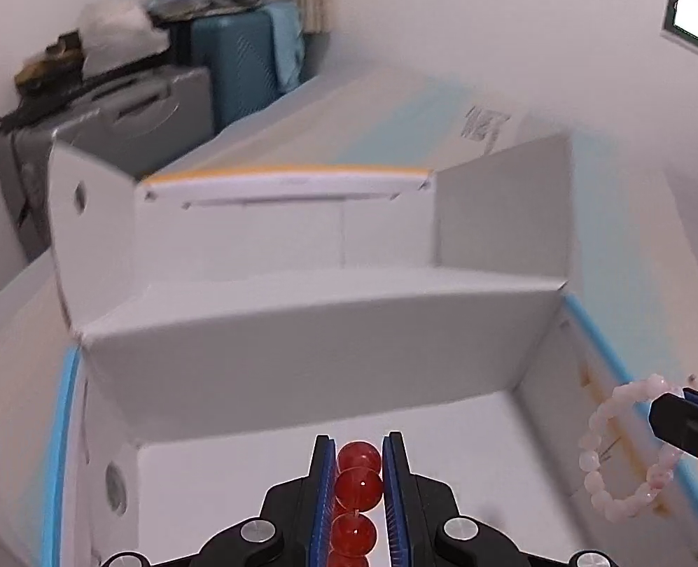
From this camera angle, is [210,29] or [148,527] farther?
[210,29]

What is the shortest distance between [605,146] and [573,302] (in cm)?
100.5

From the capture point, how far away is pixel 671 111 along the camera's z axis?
92.6 centimetres

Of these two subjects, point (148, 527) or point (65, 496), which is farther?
point (148, 527)

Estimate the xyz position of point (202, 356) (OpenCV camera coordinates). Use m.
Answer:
(-0.090, 0.043, 0.252)

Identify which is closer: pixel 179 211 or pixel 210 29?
pixel 179 211

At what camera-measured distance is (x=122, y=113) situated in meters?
0.677

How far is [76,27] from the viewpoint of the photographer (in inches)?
24.77

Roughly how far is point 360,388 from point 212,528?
0.149 m

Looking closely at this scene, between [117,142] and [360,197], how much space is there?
1.641ft

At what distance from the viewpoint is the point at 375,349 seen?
28.8cm

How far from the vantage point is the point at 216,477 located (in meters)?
0.279

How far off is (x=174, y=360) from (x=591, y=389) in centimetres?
28.1

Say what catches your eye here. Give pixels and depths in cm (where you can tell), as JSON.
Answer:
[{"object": "open white box", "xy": [318, 337], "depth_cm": 26.8}, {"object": "red bead bracelet", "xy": [355, 519]}]

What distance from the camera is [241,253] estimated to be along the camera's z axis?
45.8cm

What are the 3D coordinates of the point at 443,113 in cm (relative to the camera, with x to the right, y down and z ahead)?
(23.1, -43.1, 100.4)

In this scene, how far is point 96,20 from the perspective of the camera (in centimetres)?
60.9

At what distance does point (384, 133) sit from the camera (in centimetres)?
88.2
